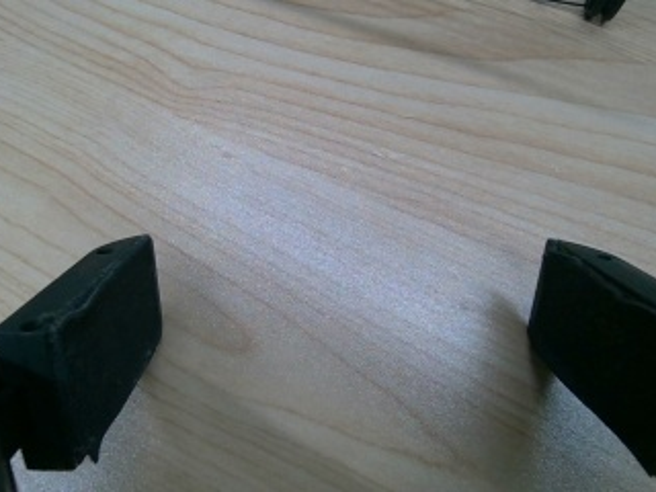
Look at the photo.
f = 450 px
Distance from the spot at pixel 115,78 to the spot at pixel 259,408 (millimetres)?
106 mm.
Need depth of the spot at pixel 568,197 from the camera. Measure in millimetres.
120 mm.
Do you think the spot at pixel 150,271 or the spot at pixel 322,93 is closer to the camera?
The spot at pixel 150,271.
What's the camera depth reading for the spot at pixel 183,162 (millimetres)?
119 mm.
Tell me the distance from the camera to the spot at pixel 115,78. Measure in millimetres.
132 mm.
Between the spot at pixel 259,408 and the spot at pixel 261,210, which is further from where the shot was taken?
The spot at pixel 261,210.
